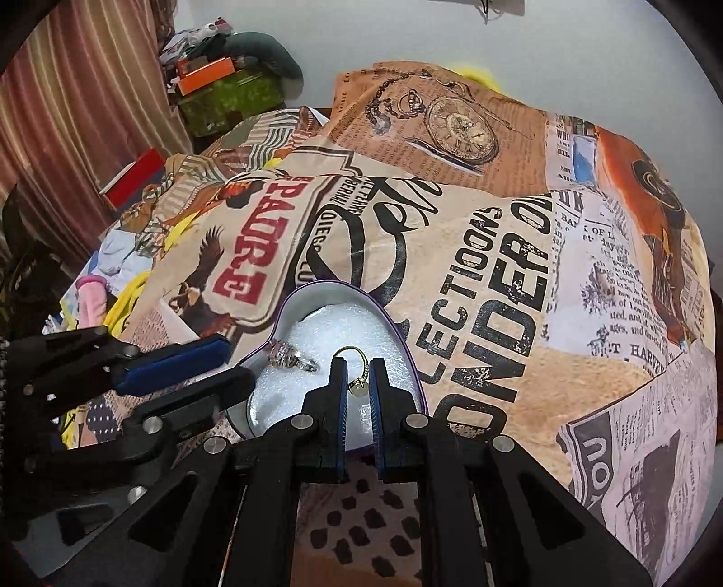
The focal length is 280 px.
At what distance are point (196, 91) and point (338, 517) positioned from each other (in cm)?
159.4

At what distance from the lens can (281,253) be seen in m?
0.209

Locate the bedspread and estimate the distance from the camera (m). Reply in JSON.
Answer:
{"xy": [497, 280], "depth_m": 0.170}

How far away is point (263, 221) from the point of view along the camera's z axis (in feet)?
0.714

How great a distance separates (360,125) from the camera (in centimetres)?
36.1

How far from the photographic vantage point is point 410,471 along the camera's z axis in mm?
67

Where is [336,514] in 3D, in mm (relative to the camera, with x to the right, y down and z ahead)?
(-7, 100, 100)

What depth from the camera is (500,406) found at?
0.131 meters

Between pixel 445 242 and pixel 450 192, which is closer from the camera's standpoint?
pixel 445 242

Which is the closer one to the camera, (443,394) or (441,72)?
(443,394)

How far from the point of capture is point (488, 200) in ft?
0.910

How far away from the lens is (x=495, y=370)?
148 mm

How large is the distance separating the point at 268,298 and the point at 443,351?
125 mm

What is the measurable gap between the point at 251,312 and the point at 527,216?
234mm

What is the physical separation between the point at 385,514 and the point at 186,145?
1826 mm

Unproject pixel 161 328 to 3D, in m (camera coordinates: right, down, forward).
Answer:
(-0.153, 0.024, 0.186)

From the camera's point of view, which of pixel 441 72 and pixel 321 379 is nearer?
pixel 321 379

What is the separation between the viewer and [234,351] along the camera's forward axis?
0.577 ft

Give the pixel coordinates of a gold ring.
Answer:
[357, 370]
